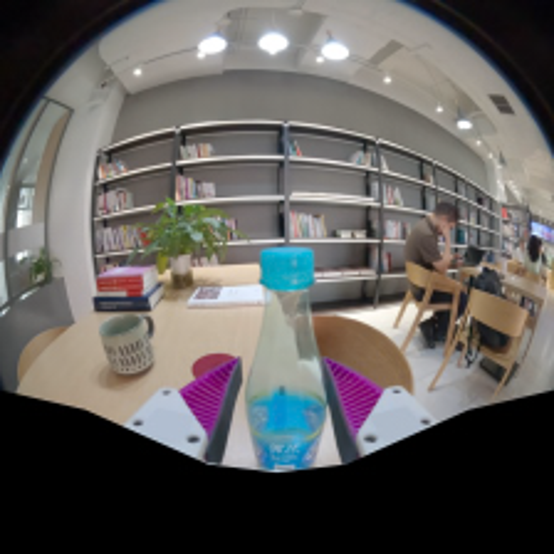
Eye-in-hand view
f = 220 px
What's the depth to the spot at (411, 171)? -> Approx. 236 cm
Between the spot at (298, 176) and the spot at (176, 159), which is nearer the lens? -> The spot at (176, 159)
Out of the spot at (352, 142) and the spot at (132, 161), which is closer in? -> The spot at (132, 161)
What's the depth of the spot at (298, 186) in this frame? -> Approx. 219 cm
